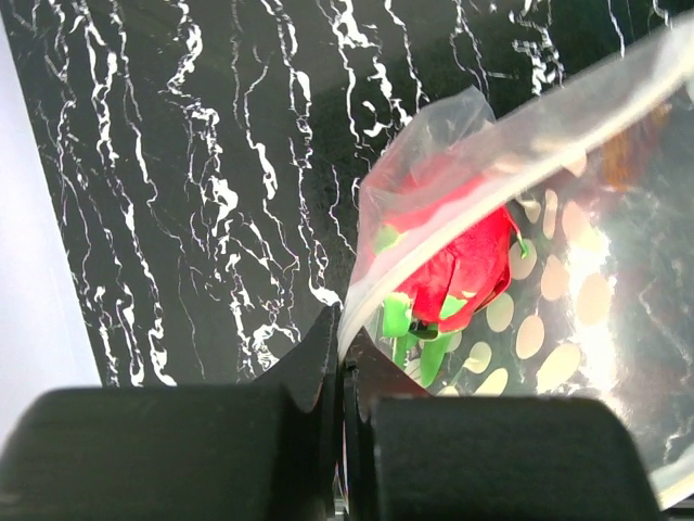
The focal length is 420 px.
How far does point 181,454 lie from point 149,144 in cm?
46.2

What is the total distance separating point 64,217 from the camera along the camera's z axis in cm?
49.1

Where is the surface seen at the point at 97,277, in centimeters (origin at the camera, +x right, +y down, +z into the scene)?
(-29.1, 1.5, 48.5)

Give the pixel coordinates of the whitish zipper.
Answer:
(543,165)

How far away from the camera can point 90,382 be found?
0.511 metres

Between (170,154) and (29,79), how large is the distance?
0.218 m

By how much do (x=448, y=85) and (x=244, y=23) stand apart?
0.197 m

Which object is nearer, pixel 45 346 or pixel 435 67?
pixel 435 67

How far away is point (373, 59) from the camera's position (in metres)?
0.347

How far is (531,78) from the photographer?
1.017 feet

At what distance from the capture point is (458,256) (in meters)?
0.272

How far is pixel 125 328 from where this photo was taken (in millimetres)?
480

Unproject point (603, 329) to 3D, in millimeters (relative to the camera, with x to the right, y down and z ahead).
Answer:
(213, 54, 350)

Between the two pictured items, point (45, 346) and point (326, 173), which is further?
point (45, 346)

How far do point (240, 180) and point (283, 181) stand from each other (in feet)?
0.154

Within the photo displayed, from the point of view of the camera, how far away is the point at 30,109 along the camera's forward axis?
19.17 inches

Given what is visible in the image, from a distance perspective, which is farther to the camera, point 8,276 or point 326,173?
point 8,276

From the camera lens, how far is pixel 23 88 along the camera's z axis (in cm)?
48.7
